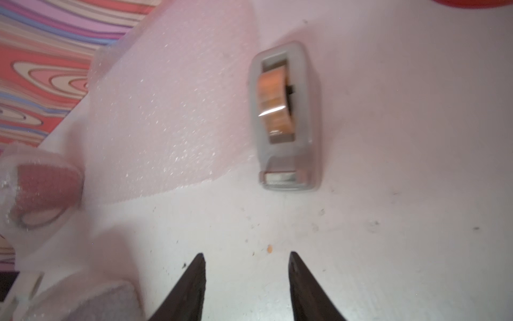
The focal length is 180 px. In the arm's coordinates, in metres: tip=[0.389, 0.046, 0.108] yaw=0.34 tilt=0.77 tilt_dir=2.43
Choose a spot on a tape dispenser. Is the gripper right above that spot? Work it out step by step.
Tape dispenser: pixel (283, 116)
Going straight down, the gripper lands at: (291, 232)
Offset right in the picture ≈ 0.010 m, after correcting for the viewing angle (in raw pixels, the point is left of the landing spot)
Offset up in the picture ≈ 0.090 m
Picture right, in the arm's axes = (cos(yaw), sin(yaw)) = (cos(0.34), sin(0.34)) = (0.943, 0.333)
Picture up, in the arm's axes = (-sin(yaw), cos(yaw)) = (-0.333, 0.943)
Move = offset right × picture right + offset up × picture up = 0.010 × (0.943, 0.333) + 0.090 × (-0.333, 0.943) = (-0.021, 0.088) m
New position = tip + move = (0.389, 0.046) + (-0.021, 0.088) = (0.368, 0.134) m
Distance to move = √((-0.021)² + 0.088²) = 0.090 m
Lined up (within 0.02 m)? 0.090 ≥ 0.02, so no
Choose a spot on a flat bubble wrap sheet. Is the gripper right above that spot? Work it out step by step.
Flat bubble wrap sheet: pixel (166, 111)
Going straight down, the gripper lands at: (291, 232)
Offset right in the picture ≈ -0.189 m
Offset up in the picture ≈ 0.155 m
Picture right, in the arm's axes = (cos(yaw), sin(yaw)) = (cos(0.34), sin(0.34)) = (0.943, 0.333)
Picture up, in the arm's axes = (-sin(yaw), cos(yaw)) = (-0.333, 0.943)
Move = offset right × picture right + offset up × picture up = -0.189 × (0.943, 0.333) + 0.155 × (-0.333, 0.943) = (-0.230, 0.083) m
New position = tip + move = (0.389, 0.046) + (-0.230, 0.083) = (0.159, 0.129) m
Distance to move = √((-0.230)² + 0.083²) = 0.245 m
Lined up (within 0.02 m)? 0.245 ≥ 0.02, so no
